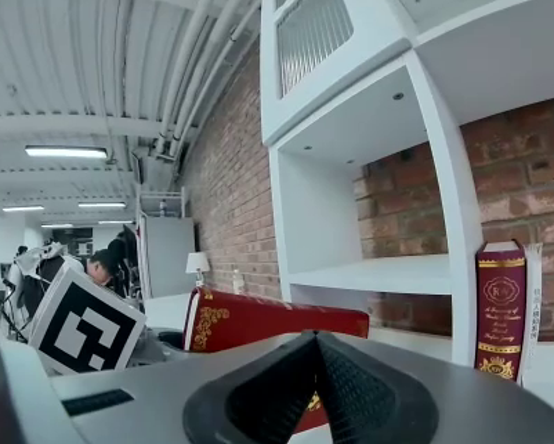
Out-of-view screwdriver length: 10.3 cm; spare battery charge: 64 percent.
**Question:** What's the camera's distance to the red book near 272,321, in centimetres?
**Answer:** 20.7 cm from the camera.

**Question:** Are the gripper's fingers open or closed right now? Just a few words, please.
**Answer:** Closed, with the tips together

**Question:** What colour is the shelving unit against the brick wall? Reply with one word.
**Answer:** White

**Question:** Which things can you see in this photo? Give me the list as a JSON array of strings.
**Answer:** ["gripper fingers", "books", "shelving unit", "brick wall", "lamp", "black and white square marker", "person", "ceiling lights", "ceiling pipes"]

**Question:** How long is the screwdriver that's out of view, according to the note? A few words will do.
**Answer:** 10.3 cm long

